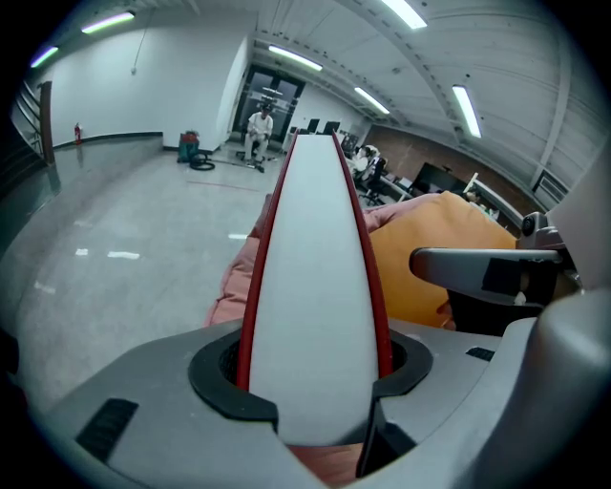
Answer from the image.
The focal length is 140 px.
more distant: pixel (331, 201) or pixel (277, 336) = pixel (331, 201)
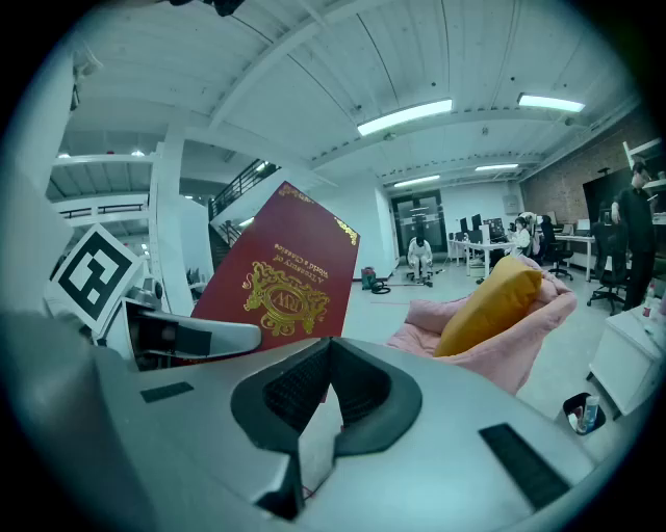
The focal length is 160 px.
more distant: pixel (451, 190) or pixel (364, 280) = pixel (451, 190)
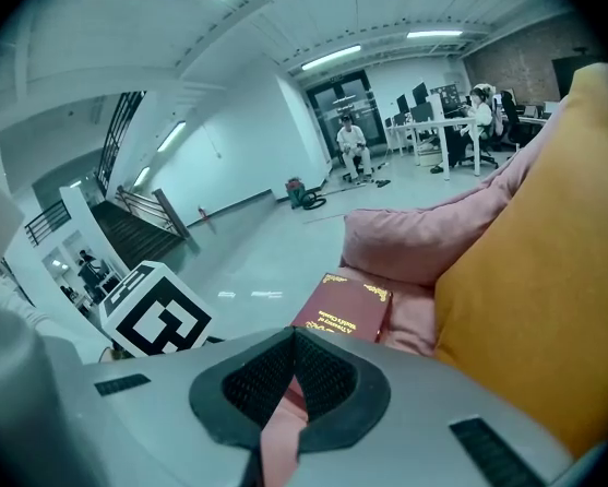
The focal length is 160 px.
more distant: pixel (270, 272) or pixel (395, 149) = pixel (395, 149)
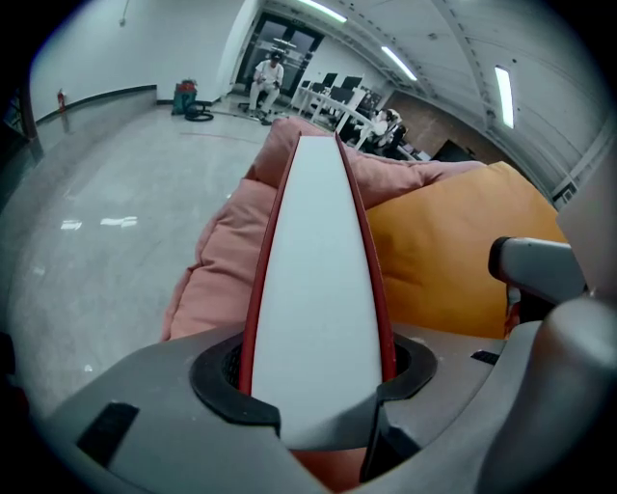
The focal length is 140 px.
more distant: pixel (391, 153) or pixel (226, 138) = pixel (391, 153)
